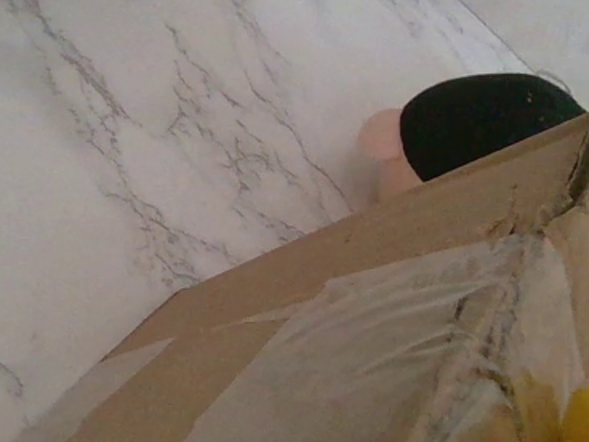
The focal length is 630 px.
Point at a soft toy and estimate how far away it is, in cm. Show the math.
Location: (461, 119)
Opposite edges: (373, 158), (549, 82)
Apparent size = √((549 - 373)² + (158 - 82)²) = 192 px
Physical size ≈ 7.9 cm
Distance = focal length × physical size / apparent size = 630 × 7.9 / 192 = 25.9 cm
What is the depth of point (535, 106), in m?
0.253
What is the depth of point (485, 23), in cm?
42.8
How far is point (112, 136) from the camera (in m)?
0.246
